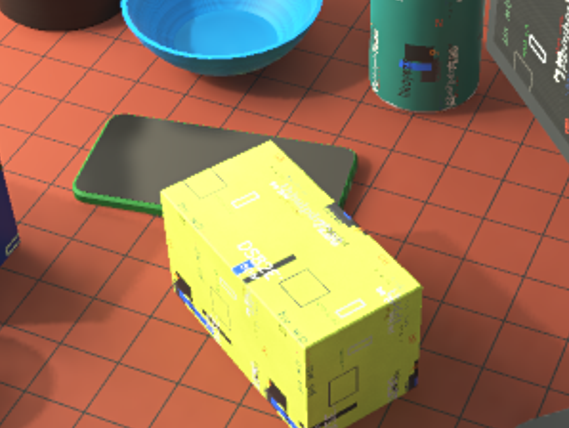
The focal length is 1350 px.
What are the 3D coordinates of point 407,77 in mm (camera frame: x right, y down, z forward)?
(71, -79, 783)

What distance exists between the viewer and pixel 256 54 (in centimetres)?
79.3

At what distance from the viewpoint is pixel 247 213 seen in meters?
0.643

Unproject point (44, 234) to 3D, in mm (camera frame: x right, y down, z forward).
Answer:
(-131, 11, 741)

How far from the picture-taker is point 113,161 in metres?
0.770

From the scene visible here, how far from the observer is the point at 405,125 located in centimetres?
79.7

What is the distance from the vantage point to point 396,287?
1.982 ft

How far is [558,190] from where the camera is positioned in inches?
29.61

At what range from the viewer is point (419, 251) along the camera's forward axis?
72.2cm

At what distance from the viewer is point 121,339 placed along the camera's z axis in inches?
26.93

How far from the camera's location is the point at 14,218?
2.372 feet
